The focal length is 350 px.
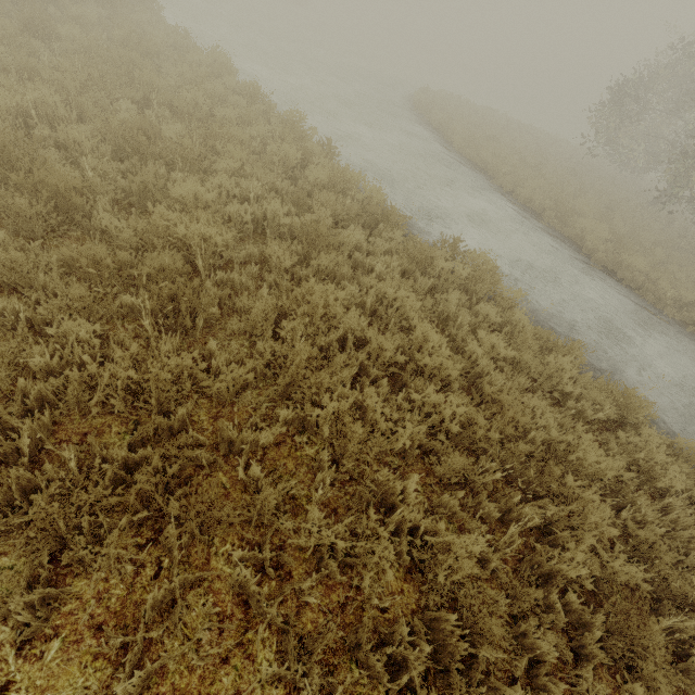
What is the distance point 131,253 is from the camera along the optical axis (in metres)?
4.38

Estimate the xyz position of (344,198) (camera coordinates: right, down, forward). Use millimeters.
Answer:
(-54, -2946, 6855)

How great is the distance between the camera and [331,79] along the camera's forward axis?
57.7ft

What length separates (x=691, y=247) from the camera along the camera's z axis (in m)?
14.9

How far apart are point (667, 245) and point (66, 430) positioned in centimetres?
1904

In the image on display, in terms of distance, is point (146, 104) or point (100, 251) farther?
point (146, 104)

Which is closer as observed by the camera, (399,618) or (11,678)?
(11,678)

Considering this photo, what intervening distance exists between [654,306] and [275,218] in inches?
430

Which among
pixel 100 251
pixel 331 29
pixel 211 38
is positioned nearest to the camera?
pixel 100 251

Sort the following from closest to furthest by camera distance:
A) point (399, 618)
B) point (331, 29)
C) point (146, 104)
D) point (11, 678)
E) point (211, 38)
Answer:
1. point (11, 678)
2. point (399, 618)
3. point (146, 104)
4. point (211, 38)
5. point (331, 29)

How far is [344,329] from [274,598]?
280cm

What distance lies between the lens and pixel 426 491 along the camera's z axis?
3592 mm

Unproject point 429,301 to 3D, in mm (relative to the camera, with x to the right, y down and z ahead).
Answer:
(1271, -715, 5387)

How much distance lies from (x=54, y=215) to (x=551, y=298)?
913 centimetres

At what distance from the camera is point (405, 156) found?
12438mm

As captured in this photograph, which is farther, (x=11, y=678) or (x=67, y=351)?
(x=67, y=351)

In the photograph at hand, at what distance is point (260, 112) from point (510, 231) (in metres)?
7.82

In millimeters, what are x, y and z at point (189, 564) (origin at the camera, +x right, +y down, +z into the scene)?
(-1160, 1590, 2551)

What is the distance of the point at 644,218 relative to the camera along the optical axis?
56.4 ft

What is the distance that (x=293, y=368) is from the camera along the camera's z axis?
345 cm

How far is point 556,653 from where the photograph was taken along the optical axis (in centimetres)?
272

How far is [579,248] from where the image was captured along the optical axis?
37.5 feet

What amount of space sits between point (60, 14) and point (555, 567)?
1486 centimetres
